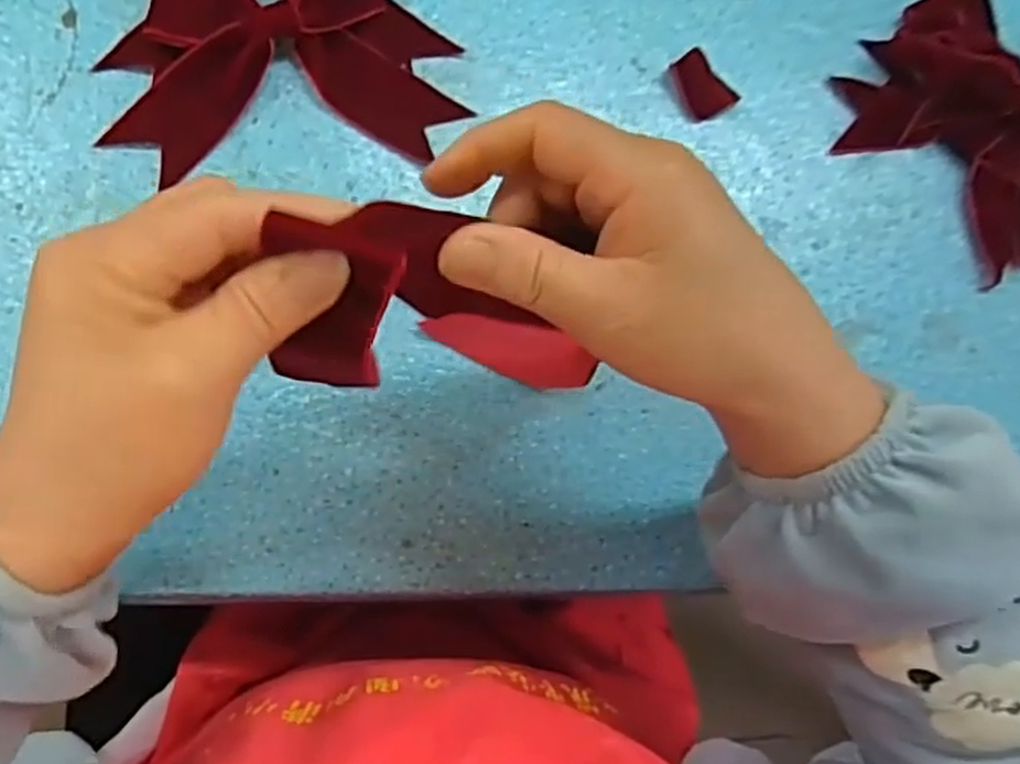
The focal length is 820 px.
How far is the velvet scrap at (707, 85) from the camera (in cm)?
41.4
